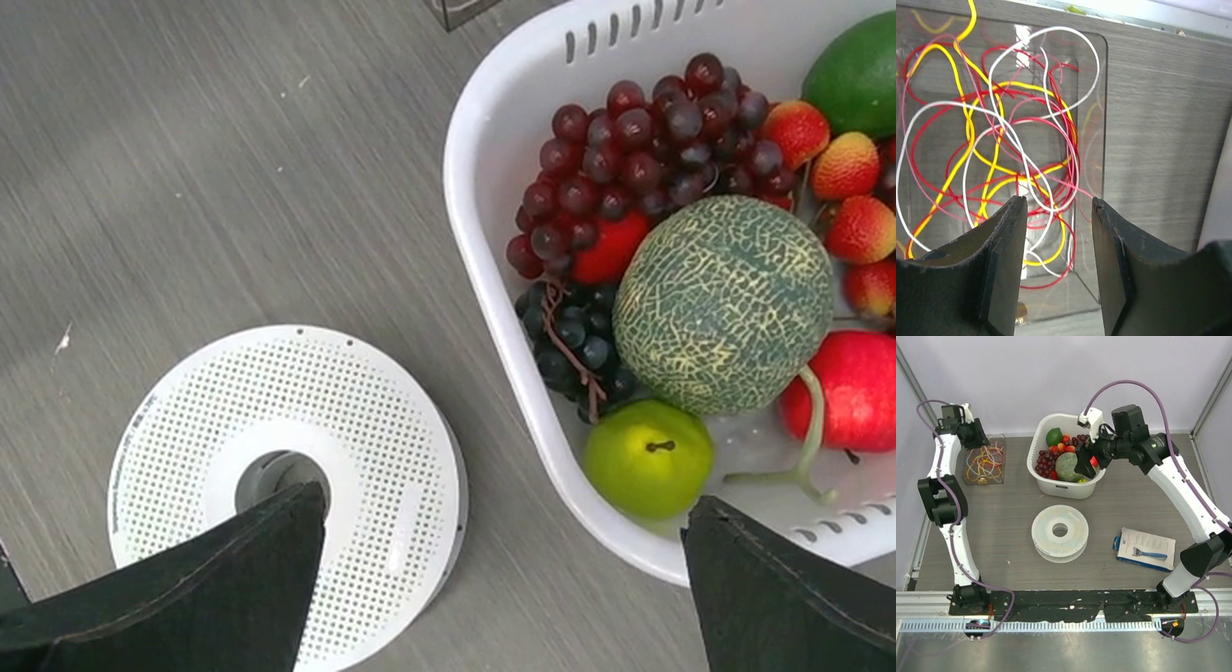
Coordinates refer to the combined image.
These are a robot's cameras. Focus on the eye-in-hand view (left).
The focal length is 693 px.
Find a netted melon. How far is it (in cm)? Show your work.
Location: (724, 302)
Endpoints: (615, 346), (816, 349)
Size in pixels = √((816 - 615)² + (349 - 346)²) = 201 px
True size ≈ 10.3 cm
Distance from the camera = focal length · true size / size in pixels = 693 · 10.3 / 201 = 35.5 cm
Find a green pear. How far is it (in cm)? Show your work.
Location: (648, 459)
Endpoints: (590, 431), (703, 487)
Size in pixels = √((703 - 590)² + (487 - 431)²) = 126 px
True size ≈ 7.1 cm
Distance from the camera = focal length · true size / size in pixels = 693 · 7.1 / 126 = 39.1 cm
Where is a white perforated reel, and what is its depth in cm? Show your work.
Location: (371, 459)
Endpoints: (148, 394), (443, 583)
Size in pixels = √((443 - 148)² + (583 - 394)²) = 350 px
True size ≈ 20.0 cm
Distance from the camera = focal length · true size / size in pixels = 693 · 20.0 / 350 = 39.6 cm
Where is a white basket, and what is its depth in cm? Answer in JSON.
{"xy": [477, 177], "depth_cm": 32.9}
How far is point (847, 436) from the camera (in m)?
0.383
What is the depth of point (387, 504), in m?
0.383
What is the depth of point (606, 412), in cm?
40.2
